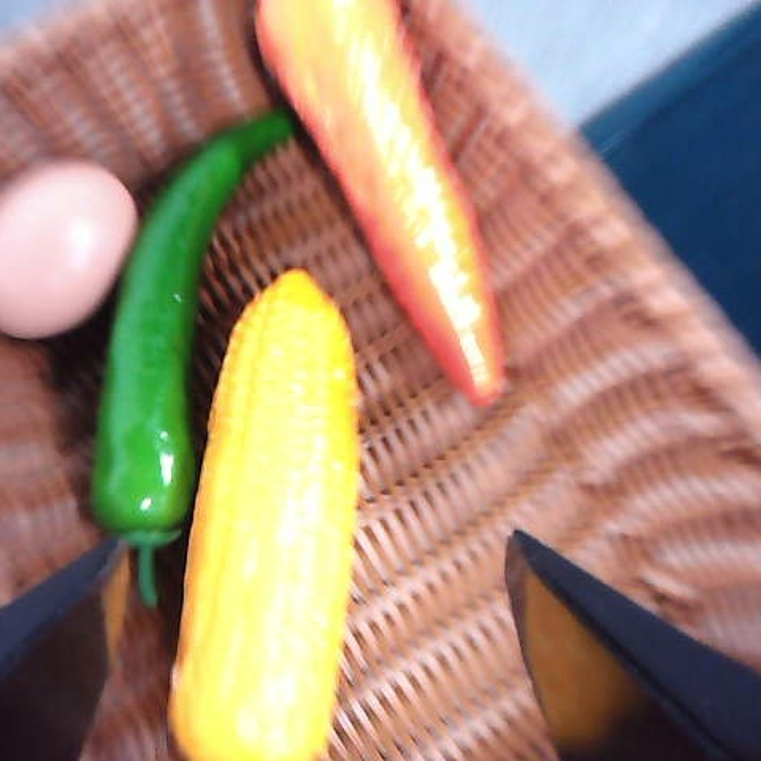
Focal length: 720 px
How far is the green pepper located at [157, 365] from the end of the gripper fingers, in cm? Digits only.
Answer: 11.0
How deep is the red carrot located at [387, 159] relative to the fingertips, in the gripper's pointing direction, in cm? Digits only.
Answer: 11.6
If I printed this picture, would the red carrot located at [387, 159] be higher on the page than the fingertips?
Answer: yes
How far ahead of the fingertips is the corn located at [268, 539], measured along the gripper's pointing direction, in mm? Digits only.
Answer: 53
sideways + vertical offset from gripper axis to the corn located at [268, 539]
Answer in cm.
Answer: 1.4 left / 3.1 down
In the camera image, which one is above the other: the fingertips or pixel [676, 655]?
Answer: the fingertips
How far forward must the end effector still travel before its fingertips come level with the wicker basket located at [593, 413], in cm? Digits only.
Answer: 9.5
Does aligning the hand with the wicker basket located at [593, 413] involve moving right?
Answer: yes
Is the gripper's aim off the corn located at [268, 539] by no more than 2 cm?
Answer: no
